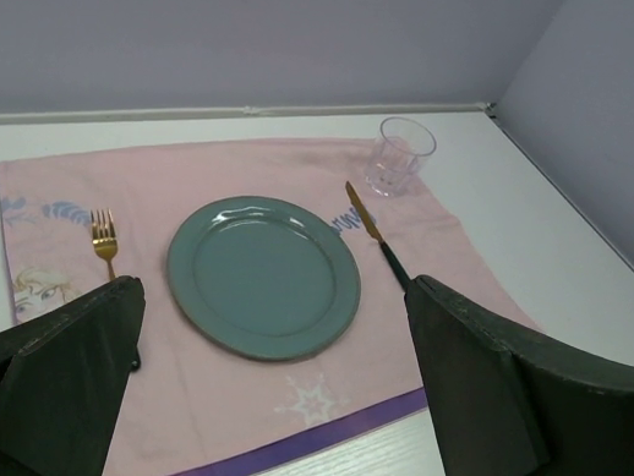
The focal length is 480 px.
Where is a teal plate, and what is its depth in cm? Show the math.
Location: (263, 278)
Endpoints: (169, 278), (359, 278)
Apparent size = 359 - 169 = 190 px
Physical size: about 21.8 cm
Distance = focal length * physical size / apparent size = 480 * 21.8 / 190 = 55.1 cm
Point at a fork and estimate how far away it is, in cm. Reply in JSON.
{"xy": [103, 230], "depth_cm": 53.5}
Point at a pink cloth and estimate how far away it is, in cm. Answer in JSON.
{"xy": [201, 406], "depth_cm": 43.8}
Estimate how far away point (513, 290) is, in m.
0.64
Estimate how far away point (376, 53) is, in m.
0.79
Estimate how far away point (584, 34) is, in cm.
82.5
